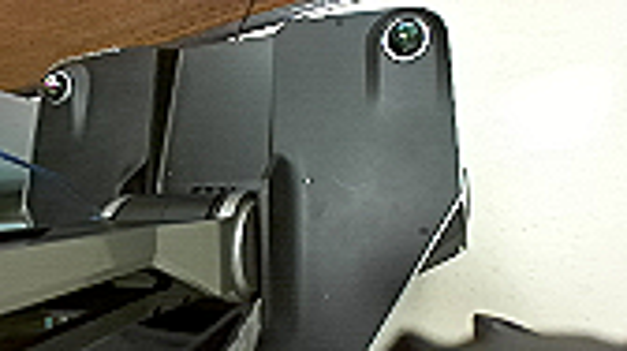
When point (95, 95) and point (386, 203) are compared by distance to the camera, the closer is point (386, 203).
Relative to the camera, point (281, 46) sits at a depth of 18 in.
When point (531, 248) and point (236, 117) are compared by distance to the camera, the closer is point (236, 117).
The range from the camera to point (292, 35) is 18 in.
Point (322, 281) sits 16 in from the camera.
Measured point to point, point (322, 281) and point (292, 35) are 13 in apart.
